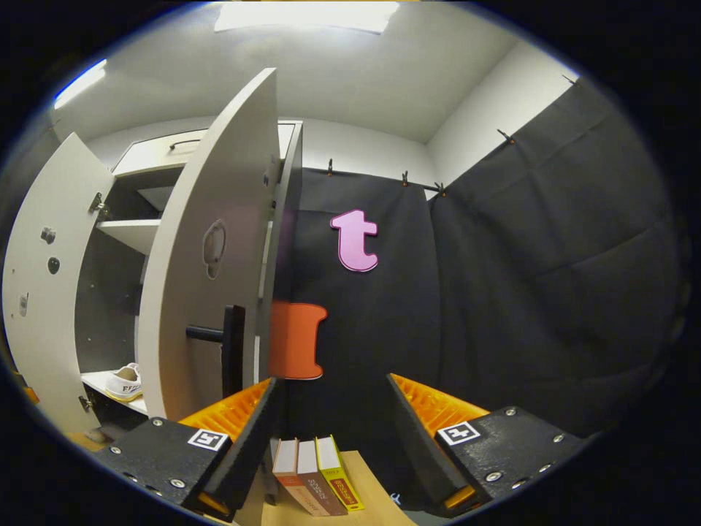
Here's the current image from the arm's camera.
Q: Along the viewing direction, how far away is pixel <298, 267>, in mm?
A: Approximately 782 millimetres.
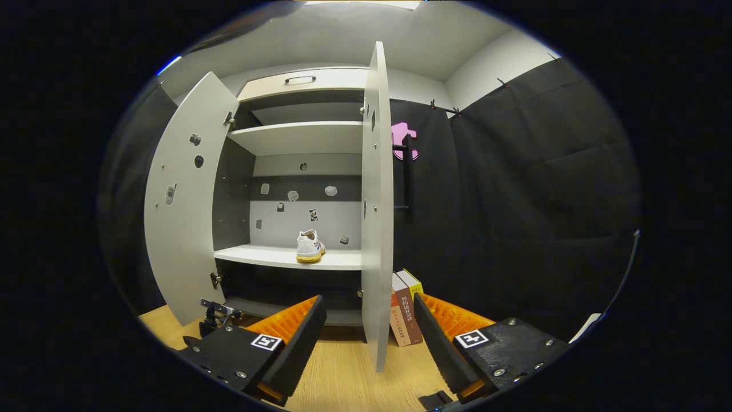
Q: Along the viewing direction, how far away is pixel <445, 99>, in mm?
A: Approximately 1485 millimetres.
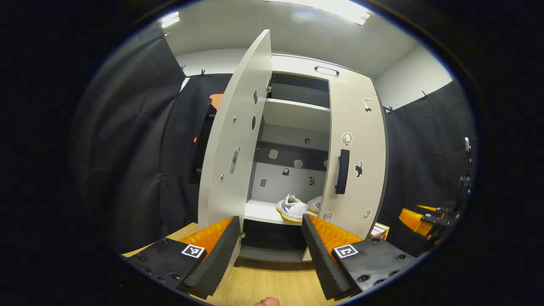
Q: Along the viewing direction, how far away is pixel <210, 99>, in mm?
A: Approximately 987 millimetres.
